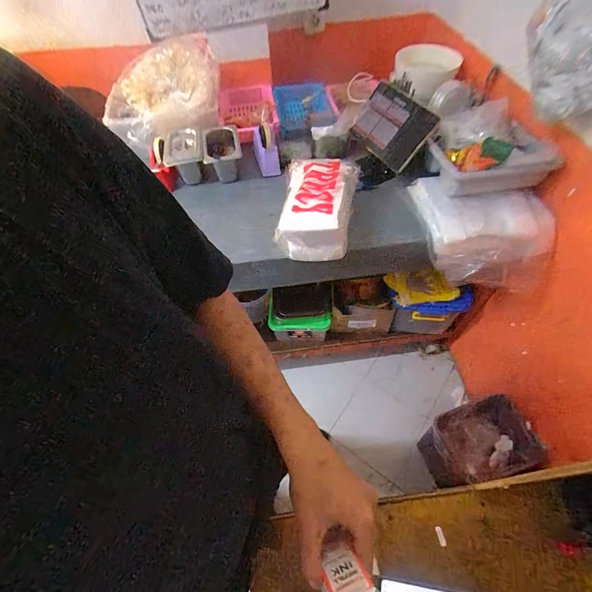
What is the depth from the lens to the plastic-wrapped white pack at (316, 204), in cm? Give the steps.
Opposite edges: (316, 159), (316, 261)
Real span across the view ≈ 26.4 cm
Span in pixels = 261 - 159 = 102 px
Focal length ≈ 330 px
Distance = focal length * real span / span in pixels = 330 * 26.4 / 102 = 85.4 cm
